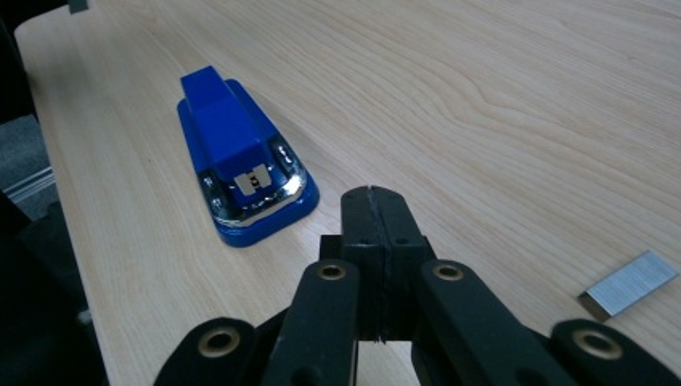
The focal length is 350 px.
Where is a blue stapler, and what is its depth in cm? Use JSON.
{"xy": [260, 193], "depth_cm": 17.6}
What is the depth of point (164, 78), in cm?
29.0
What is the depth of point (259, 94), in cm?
25.9
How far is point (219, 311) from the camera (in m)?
0.162
